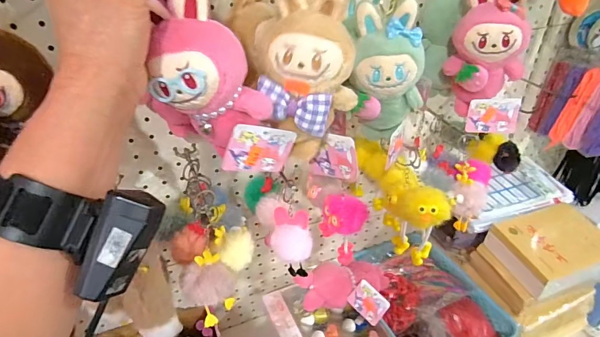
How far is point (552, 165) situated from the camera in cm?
87.3

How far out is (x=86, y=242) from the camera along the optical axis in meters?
0.24

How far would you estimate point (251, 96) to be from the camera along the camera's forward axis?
1.053 feet

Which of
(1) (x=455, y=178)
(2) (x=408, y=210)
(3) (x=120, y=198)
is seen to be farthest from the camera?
(1) (x=455, y=178)

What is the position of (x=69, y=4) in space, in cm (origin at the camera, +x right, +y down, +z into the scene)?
(-13.8, -9.8, 23.1)

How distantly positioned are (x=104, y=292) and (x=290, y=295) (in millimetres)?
516

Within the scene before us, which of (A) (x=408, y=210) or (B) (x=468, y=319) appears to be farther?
(B) (x=468, y=319)

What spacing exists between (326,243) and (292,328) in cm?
16.8

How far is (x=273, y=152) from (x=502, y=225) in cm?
49.2

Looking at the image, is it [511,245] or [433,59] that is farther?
[511,245]

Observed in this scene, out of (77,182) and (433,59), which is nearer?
(77,182)

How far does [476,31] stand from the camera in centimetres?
44.1

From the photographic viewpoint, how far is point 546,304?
2.062 ft

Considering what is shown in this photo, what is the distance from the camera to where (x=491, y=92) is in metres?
0.50

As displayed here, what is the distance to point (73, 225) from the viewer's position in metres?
0.24

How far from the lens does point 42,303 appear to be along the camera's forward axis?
231 mm

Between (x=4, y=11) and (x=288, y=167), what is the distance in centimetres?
38.2

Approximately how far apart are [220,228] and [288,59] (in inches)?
9.91

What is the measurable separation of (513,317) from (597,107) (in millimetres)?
383

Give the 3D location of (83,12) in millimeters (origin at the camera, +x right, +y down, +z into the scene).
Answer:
(-129, -93, 231)

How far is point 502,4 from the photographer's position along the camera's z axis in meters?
0.43

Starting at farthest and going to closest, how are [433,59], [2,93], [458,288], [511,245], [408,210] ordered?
[458,288] > [511,245] > [433,59] > [408,210] > [2,93]

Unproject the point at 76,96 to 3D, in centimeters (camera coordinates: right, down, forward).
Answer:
(-13.5, -4.3, 23.3)
